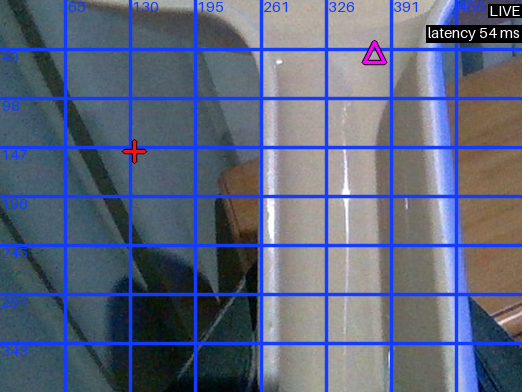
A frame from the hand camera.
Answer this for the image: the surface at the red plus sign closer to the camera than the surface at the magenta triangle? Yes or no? No
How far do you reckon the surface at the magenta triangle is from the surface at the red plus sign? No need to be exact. Approximately 25 in
